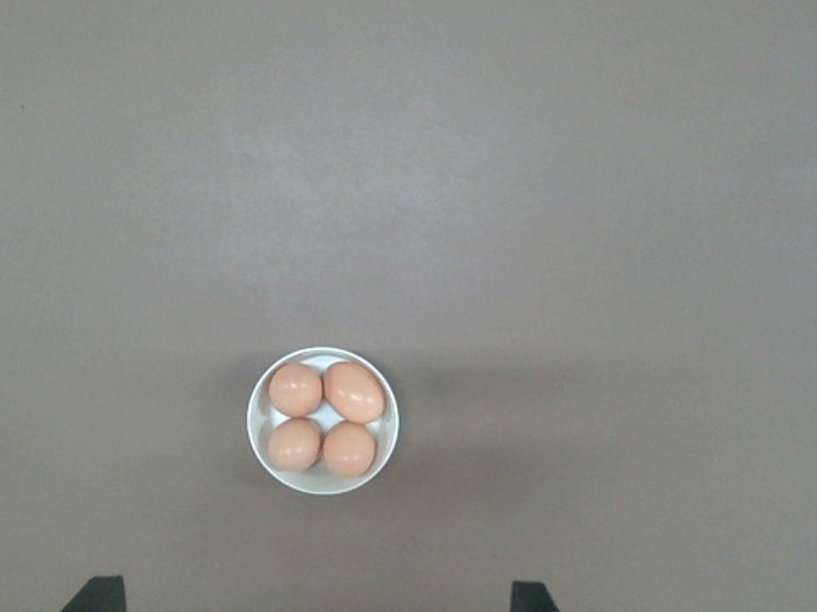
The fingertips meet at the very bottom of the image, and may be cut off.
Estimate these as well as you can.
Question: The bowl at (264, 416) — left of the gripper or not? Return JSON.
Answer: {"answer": true}

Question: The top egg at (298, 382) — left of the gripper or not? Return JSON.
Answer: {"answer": true}

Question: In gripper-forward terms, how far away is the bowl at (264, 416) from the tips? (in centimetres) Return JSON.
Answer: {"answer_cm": 37.0}

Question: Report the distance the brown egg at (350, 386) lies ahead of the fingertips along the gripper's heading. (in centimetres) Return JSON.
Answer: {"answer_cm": 35.7}

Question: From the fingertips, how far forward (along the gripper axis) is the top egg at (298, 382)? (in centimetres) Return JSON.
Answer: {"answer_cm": 34.9}

